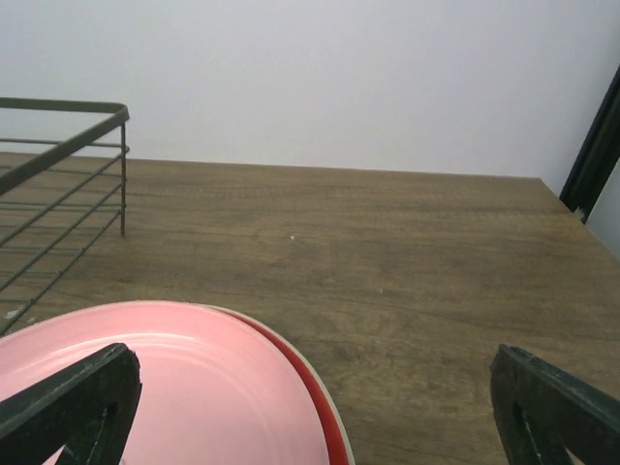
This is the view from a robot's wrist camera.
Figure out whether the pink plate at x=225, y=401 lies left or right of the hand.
left
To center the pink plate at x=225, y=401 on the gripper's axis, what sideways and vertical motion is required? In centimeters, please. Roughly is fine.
left: 5 cm / down: 9 cm
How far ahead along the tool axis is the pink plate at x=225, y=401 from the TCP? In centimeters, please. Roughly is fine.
7 cm
